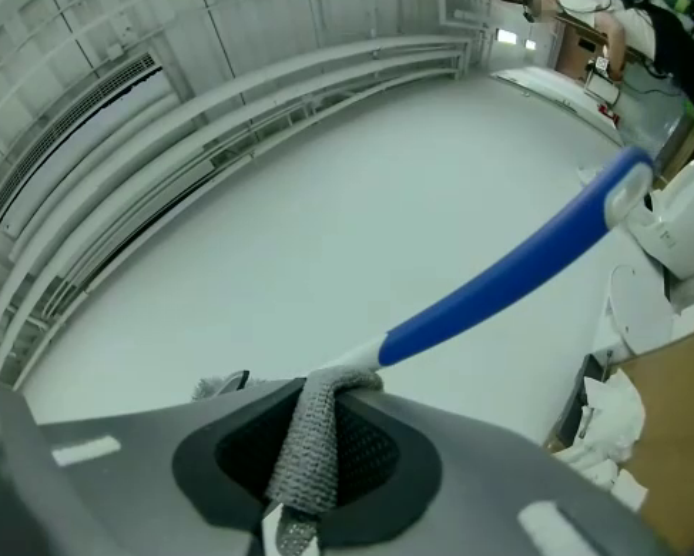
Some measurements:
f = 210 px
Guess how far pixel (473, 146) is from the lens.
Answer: 113.7cm.
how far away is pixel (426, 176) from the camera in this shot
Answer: 102.3cm.
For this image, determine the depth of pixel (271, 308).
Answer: 76.6cm.
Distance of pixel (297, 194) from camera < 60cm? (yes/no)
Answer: No.
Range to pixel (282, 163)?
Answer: 118.5cm.
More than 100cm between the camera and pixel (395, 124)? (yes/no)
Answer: Yes.
